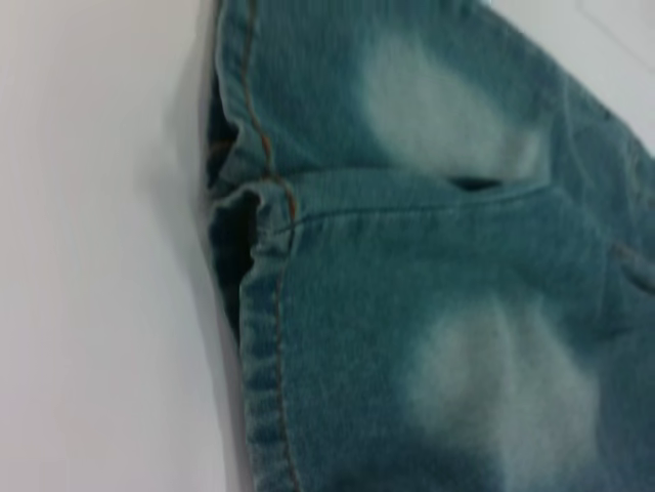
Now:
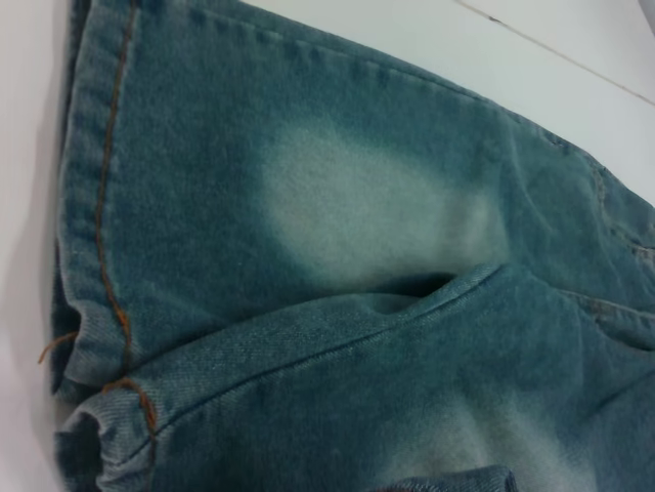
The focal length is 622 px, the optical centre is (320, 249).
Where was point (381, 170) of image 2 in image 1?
[454, 92]
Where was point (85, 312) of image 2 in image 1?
[242, 126]
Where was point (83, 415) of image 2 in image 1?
[245, 192]
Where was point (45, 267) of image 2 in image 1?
[203, 94]
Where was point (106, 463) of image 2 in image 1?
[262, 234]
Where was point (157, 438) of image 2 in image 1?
[294, 229]
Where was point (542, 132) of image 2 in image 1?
[589, 96]
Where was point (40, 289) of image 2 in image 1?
[199, 110]
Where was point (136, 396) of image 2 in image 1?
[283, 189]
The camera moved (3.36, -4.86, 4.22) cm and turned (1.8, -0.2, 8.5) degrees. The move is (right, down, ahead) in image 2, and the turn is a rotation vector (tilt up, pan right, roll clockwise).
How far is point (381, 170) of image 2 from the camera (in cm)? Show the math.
In image 1: (454, 92)
Lens distortion: small
With the camera's turn undone = (454, 92) rotated by (-1.8, 0.2, -8.5) degrees = (432, 94)
Shift in y = 94 - 170 = -76 px
Pixels from centre = 94 - 249 = -155 px
Depth = (focal length * move down - pixels from centre * move ahead) / shift = (622 * (-4.86) - (-155) * 4.22) / (-76) = (-3022.92 - (-654.1)) / (-76) = -2368.82 / (-76) = 31.2 cm
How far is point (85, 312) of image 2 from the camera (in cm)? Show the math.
In image 1: (242, 126)
Lens distortion: small
With the camera's turn undone = (242, 126) rotated by (-1.8, 0.2, -8.5) degrees = (229, 159)
Shift in y = 159 - 312 = -153 px
Pixels from centre = 159 - 249 = -90 px
Depth = (focal length * move down - pixels from centre * move ahead) / shift = (622 * (-4.86) - (-90) * 4.22) / (-153) = (-3022.92 - (-379.8)) / (-153) = -2643.12 / (-153) = 17.3 cm
